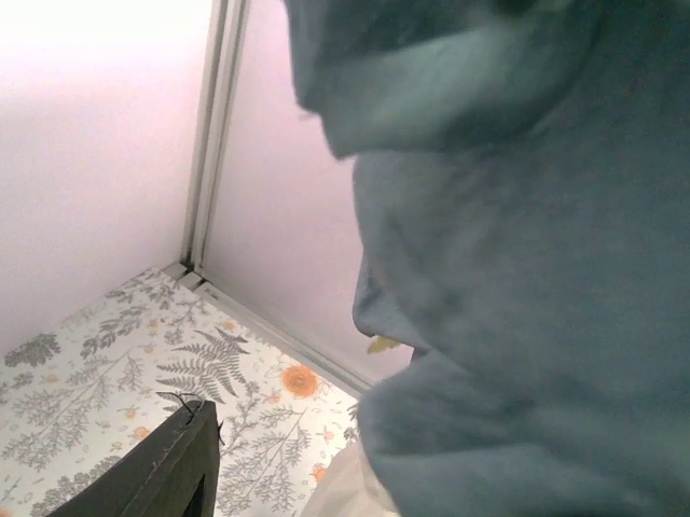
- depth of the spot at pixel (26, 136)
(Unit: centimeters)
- about 38.2 centimeters
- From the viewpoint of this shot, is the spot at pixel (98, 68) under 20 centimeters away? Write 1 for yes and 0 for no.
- 0
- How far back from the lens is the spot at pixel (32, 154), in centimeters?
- about 39.6 centimeters
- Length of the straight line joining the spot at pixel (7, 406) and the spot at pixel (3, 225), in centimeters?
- about 18.4 centimeters
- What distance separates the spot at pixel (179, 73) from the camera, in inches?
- about 20.0 inches
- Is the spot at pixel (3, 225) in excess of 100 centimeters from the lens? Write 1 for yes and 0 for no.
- 0
